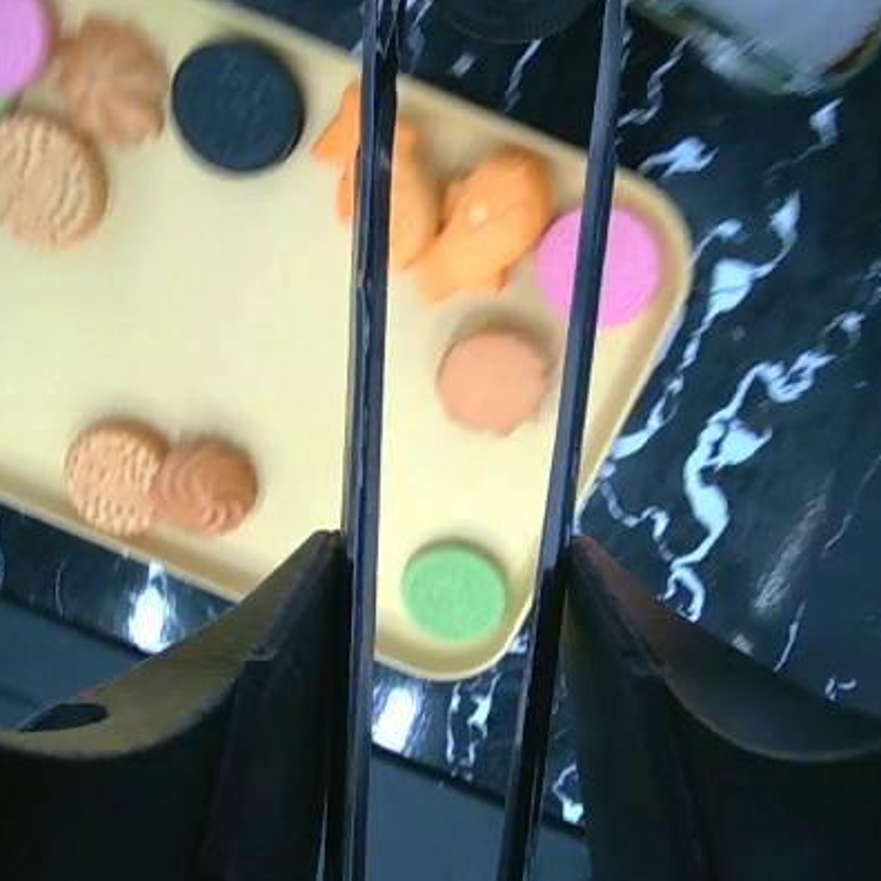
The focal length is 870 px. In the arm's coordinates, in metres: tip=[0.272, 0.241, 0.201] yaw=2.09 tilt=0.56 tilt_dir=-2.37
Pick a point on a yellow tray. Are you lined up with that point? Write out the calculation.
Yellow tray: pixel (196, 317)
Going straight down, the gripper lands at: (531, 335)
Error right in the picture: about -0.132 m
Error up in the picture: about 0.002 m
Picture right, in the arm's axes = (cos(yaw), sin(yaw)) = (cos(2.09), sin(2.09)) = (-0.496, 0.868)
Picture up, in the arm's axes = (-sin(yaw), cos(yaw)) = (-0.868, -0.496)
Move = error right * picture right + error up * picture up = -0.132 * (-0.496, 0.868) + 0.002 * (-0.868, -0.496) = (0.064, -0.116) m
Goal = tip + move = (0.272, 0.241) + (0.064, -0.116) = (0.336, 0.125) m
Length of the move = sqrt(0.064^2 + (-0.116)^2) = 0.132 m
Lined up (within 0.02 m)? 0.132 >= 0.02, so no
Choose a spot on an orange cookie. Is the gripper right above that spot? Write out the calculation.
Orange cookie: pixel (38, 172)
Going straight down, the gripper lands at: (531, 335)
Error right in the picture: about -0.184 m
Error up in the picture: about 0.058 m
Picture right, in the arm's axes = (cos(yaw), sin(yaw)) = (cos(2.09), sin(2.09)) = (-0.496, 0.868)
Picture up, in the arm's axes = (-sin(yaw), cos(yaw)) = (-0.868, -0.496)
Move = error right * picture right + error up * picture up = -0.184 * (-0.496, 0.868) + 0.058 * (-0.868, -0.496) = (0.041, -0.188) m
Goal = tip + move = (0.272, 0.241) + (0.041, -0.188) = (0.313, 0.053) m
Length of the move = sqrt(0.041^2 + (-0.188)^2) = 0.192 m
Lined up (within 0.02 m)? 0.192 >= 0.02, so no
